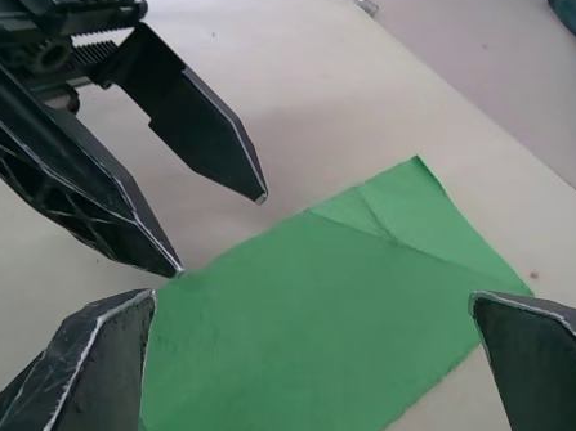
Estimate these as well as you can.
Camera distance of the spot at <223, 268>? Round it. 8 inches
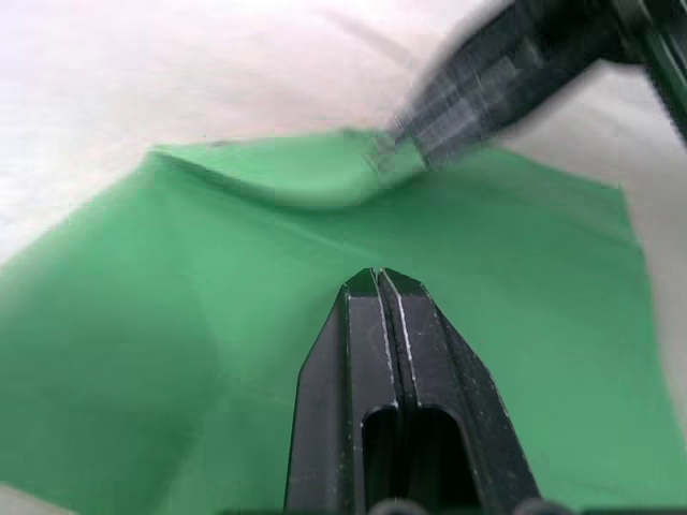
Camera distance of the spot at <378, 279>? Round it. 3 inches
